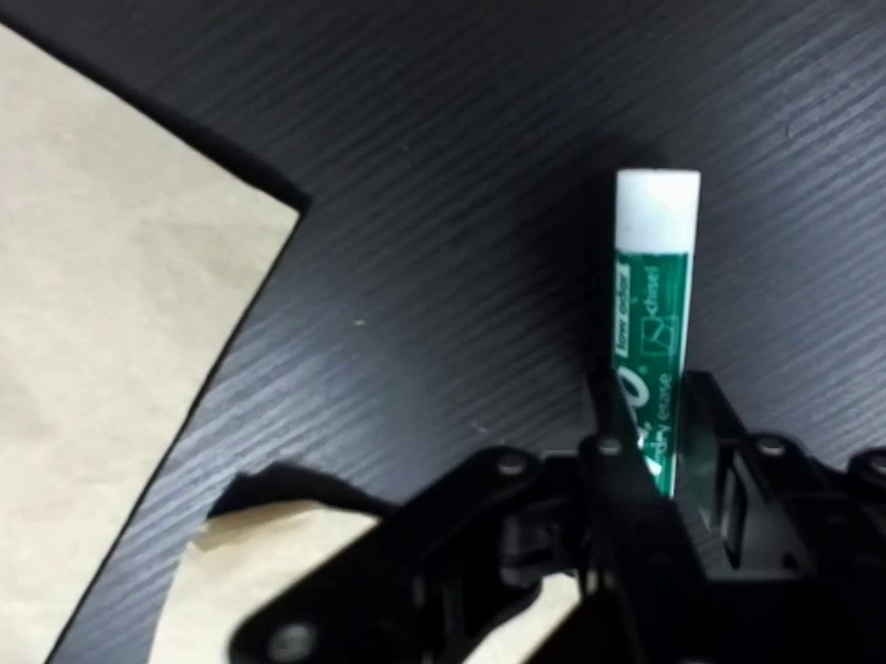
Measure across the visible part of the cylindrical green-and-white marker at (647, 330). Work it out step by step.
Actual size: about 1.7 cm
Edges: (613, 329), (686, 333)
Size in the image = sqrt((686 - 613)^2 + (333 - 329)^2) = 73 px
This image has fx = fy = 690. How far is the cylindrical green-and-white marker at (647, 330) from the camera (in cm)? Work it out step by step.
Distance = focal length * actual size / size in the image = 690 * 1.7 / 73 = 16.1 cm
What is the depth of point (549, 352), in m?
0.177
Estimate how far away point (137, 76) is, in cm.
15.5
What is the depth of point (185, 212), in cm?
16.1
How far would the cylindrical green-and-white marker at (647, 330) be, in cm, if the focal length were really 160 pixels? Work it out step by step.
Distance = focal length * actual size / size in the image = 160 * 1.7 / 73 = 3.7 cm
